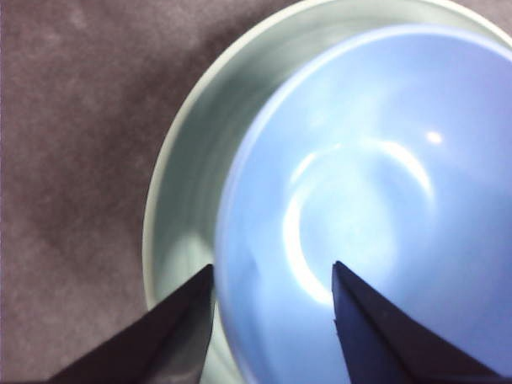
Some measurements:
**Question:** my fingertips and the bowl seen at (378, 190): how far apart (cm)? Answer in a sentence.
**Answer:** I estimate 6.7cm.

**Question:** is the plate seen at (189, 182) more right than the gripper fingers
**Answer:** no

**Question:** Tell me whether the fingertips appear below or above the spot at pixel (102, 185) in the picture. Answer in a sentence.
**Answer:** In the picture, the fingertips are below the spot at pixel (102, 185).

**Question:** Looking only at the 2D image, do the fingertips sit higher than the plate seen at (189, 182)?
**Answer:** No.

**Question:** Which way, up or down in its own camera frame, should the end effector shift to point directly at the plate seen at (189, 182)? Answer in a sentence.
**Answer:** The gripper should go up.

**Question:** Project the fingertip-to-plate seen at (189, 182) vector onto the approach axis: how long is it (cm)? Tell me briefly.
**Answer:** 3.0cm or so.

